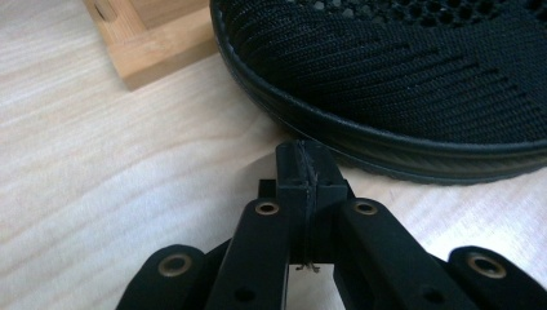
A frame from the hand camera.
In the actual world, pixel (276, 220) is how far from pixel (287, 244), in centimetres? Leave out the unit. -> 0.9
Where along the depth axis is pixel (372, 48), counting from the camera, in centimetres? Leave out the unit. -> 8.2
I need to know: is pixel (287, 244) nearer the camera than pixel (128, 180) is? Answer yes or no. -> Yes.
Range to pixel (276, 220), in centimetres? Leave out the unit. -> 6.9
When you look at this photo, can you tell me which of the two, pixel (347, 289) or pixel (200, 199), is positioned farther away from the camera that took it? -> pixel (200, 199)
